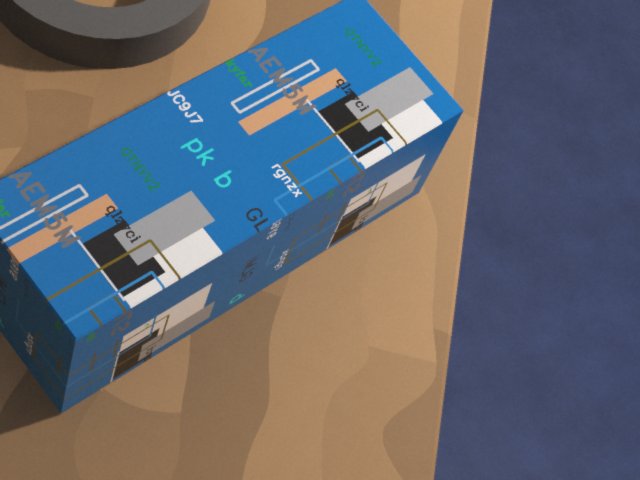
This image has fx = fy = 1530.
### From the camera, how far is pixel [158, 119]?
62.4cm

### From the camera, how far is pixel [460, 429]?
172.1cm

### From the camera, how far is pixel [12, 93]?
69.9cm

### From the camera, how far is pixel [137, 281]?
58.6cm

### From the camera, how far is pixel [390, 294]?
69.2cm

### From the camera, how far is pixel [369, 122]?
64.6cm

